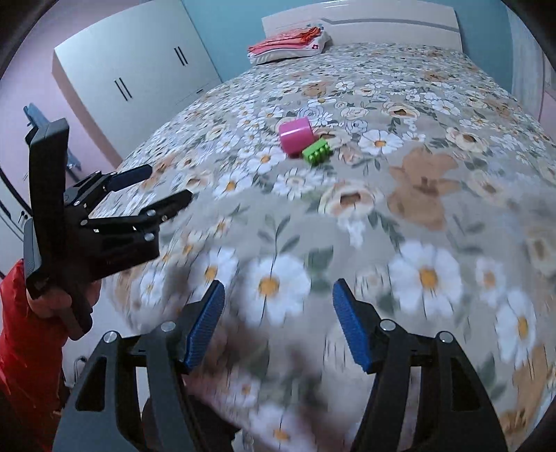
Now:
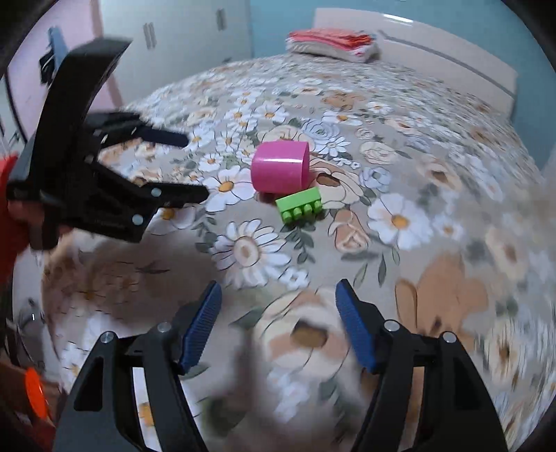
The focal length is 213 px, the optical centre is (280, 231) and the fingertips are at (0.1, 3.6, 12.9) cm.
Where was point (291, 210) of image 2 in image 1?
[313, 153]
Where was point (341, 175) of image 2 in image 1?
[334, 131]
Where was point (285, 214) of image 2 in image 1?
[310, 157]
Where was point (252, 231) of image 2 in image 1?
[294, 173]
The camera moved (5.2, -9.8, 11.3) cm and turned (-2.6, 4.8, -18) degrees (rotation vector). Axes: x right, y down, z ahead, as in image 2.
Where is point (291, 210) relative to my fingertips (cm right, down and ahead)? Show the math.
Match in image 1: (313, 153)
Lens distortion: too large to triangulate
Depth ~ 20.5 cm
Right of the camera = (x - centre x) * depth / focal length = (291 - 280) * 20.5 / 213 = 1.1 cm
Down from the camera = (y - centre y) * depth / focal length = (210 - 231) * 20.5 / 213 = -2.0 cm
Offset = (right, down, depth) - fingertips = (1.1, -2.0, 20.5) - (0.1, 3.6, 12.9) = (1.0, -5.6, 7.6) cm
Between the fingers? no
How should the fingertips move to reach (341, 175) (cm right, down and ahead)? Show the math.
Match in image 1: (334, 131)
Lens distortion: too large to triangulate
Depth ~ 25.3 cm
Right of the camera ~ 7.7 cm
Down from the camera ~ -7.1 cm
Offset = (right, down, depth) - fingertips = (7.7, -7.1, 25.3) - (0.1, 3.6, 12.9) = (7.6, -10.7, 12.4) cm
Between the fingers? no
